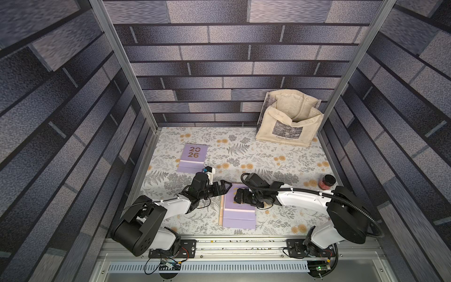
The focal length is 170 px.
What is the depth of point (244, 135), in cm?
119.6
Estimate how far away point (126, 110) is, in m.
0.93
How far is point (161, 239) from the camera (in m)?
0.57
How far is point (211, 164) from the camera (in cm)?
104.0
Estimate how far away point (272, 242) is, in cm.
78.6
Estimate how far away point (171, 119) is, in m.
1.23
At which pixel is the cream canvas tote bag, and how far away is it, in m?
(293, 117), 1.135 m
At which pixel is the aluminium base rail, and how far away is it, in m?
(270, 256), 0.746 m
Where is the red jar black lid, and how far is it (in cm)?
(328, 180), 92.1 cm
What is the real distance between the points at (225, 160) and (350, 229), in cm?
71.5
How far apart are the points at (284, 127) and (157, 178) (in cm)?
81.6
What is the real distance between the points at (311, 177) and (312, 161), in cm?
12.1
